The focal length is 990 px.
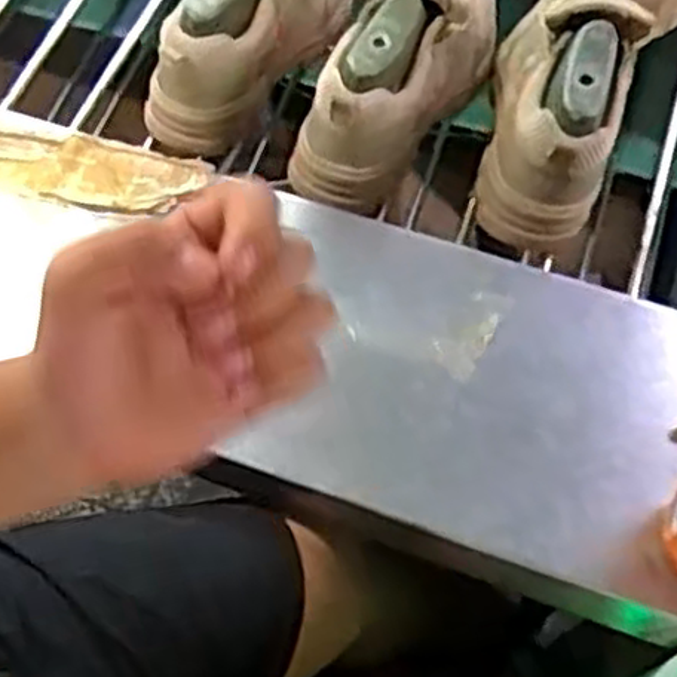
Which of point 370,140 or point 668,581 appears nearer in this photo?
point 668,581

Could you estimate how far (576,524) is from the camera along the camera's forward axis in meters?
0.703

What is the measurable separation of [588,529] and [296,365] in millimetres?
436

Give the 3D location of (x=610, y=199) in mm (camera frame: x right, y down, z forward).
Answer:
(361, -185, 1430)

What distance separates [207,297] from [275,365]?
0.033 metres

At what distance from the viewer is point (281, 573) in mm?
672

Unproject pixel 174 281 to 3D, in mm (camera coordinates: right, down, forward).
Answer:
(-53, -18, 310)

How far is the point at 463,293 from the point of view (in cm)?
79.2

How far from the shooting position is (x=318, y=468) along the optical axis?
2.243 feet

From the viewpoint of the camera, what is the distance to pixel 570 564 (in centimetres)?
68.6

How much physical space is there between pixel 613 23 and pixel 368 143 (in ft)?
0.704

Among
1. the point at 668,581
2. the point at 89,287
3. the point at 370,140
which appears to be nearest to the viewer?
the point at 89,287

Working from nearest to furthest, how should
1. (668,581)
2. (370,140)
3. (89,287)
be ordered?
(89,287), (668,581), (370,140)

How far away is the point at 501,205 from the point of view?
0.859 metres

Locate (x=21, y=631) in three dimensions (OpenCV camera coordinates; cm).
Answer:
(-18.8, 17.5, 55.8)

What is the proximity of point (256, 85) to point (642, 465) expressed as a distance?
0.453 m

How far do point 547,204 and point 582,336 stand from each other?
12.0 cm

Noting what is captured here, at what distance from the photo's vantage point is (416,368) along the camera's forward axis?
743 millimetres

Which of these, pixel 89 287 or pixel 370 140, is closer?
pixel 89 287

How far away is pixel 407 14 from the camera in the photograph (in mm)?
817

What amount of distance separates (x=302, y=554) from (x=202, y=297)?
0.421 m

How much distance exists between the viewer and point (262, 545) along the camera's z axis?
67.7 centimetres
